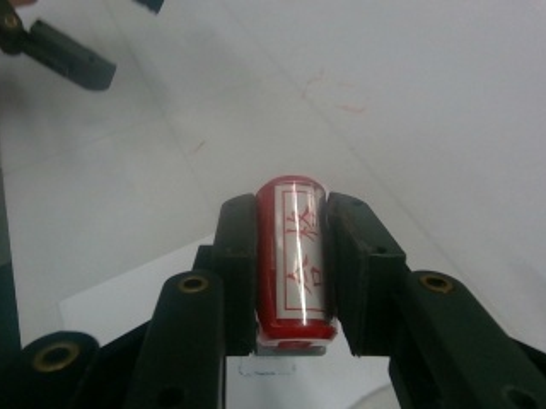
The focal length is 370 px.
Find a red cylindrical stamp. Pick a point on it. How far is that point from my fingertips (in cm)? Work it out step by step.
Where the fingertips would meet: pixel (288, 225), depth ≈ 11.2 cm
Red cylindrical stamp: pixel (292, 302), depth ≈ 8.4 cm
Forward = object depth - fingertip depth = 8.4 - 11.2 = -2.8 cm
Right of the fingertips ≈ -0.1 cm
Down from the fingertips ≈ 1.6 cm
Total distance = √(forward² + right² + down²) = √((-2.8)² + (-0.1)² + 1.6²) = 3.2 cm
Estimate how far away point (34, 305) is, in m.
0.18
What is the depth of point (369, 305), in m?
0.07
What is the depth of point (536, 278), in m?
0.17
